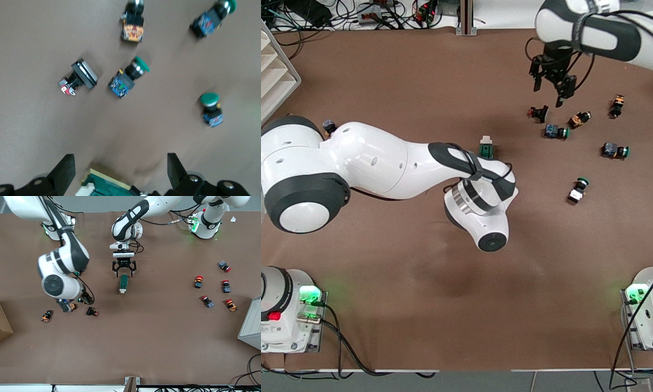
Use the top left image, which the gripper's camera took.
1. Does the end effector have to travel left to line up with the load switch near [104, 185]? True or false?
true
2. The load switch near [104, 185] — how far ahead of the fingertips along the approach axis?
About 156 millimetres, forward only.
